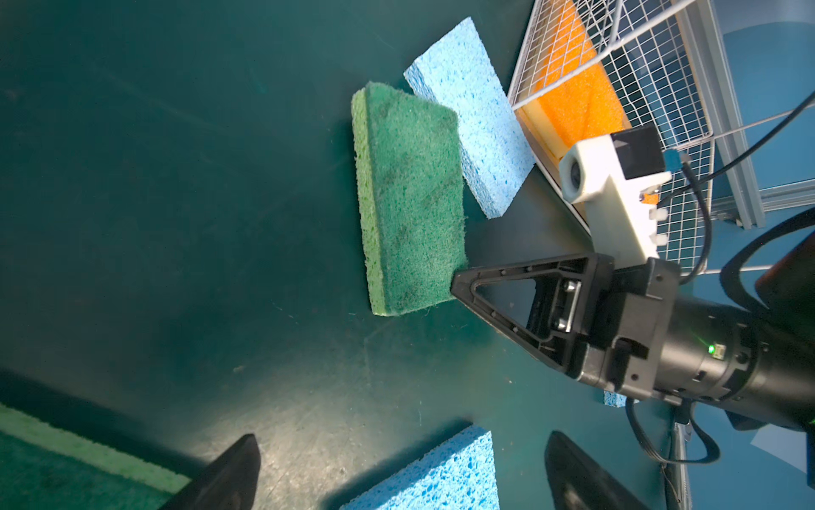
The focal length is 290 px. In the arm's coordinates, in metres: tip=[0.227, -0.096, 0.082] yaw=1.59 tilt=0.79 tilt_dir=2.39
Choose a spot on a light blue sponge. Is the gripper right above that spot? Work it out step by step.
Light blue sponge: at (471, 119)
Where the gripper would land: (326, 379)
Gap right in the picture ≈ 0.097 m
Gap up in the picture ≈ 0.158 m
Picture right, in the arm's axes = (cos(yaw), sin(yaw)) = (cos(1.59), sin(1.59)) = (-0.019, 1.000)
Picture up, in the arm's axes = (-sin(yaw), cos(yaw)) = (-1.000, -0.019)
Move = gap right × picture right + gap up × picture up = 0.097 × (-0.019, 1.000) + 0.158 × (-1.000, -0.019) = (-0.160, 0.094) m
New position = tip + move = (0.227, -0.096) + (-0.160, 0.094) = (0.067, -0.002) m
Length of the move = √((-0.160)² + 0.094²) = 0.186 m
Lined up (within 0.02 m)? 0.186 ≥ 0.02, so no
